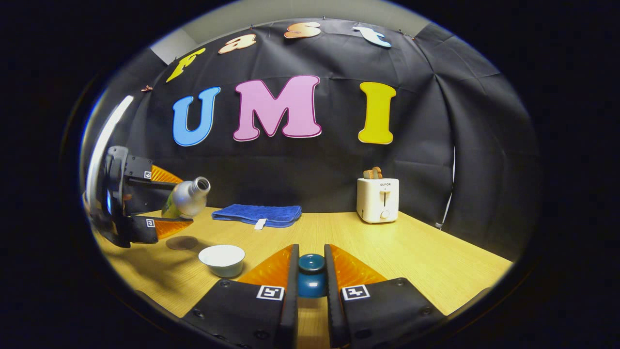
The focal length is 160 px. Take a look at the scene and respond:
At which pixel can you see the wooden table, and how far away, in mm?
(411, 257), 219 mm

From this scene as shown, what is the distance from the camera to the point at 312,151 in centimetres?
60.4

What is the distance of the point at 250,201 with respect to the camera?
66.4 centimetres

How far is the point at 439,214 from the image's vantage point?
47.7 centimetres

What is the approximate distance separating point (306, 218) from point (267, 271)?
0.506 m

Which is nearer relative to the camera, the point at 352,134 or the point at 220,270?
the point at 220,270

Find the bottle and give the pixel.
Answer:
[186, 198]

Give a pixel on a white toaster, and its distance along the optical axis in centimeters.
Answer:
(377,198), 43.6 centimeters

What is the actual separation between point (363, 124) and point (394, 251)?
508mm

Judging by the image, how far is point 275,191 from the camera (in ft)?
2.133

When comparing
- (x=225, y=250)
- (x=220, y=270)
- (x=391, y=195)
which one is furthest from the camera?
(x=391, y=195)

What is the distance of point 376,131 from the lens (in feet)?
1.787

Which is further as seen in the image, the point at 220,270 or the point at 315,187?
the point at 315,187

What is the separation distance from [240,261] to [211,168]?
603mm

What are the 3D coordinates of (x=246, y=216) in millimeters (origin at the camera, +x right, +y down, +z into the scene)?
(-236, 160, 525)

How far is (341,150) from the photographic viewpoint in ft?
1.950

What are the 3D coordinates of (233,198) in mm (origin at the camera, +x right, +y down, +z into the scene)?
(-361, 105, 661)

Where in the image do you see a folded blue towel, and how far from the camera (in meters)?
(257,213), 0.564 meters

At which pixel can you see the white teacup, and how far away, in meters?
(222, 259), 0.187 meters

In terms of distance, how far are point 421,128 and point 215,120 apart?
2.925 ft

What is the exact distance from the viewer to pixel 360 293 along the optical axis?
0.056 meters

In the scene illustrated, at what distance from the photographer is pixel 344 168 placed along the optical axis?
61.4cm

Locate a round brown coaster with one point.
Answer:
(181, 242)
